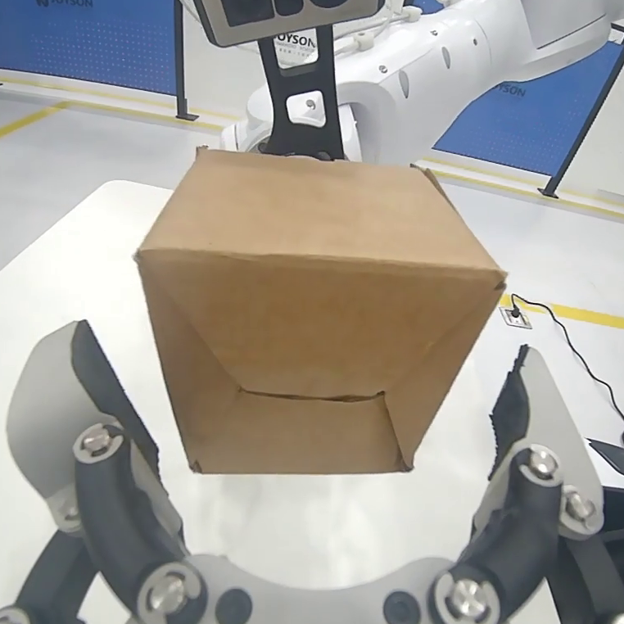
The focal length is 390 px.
[request] the cardboard located at <319, 304>, width
[reply] 3.4 in.
[request] What depth would a depth sensor at the camera report for the cardboard located at <319, 304>?
[reply] 3.8 in.
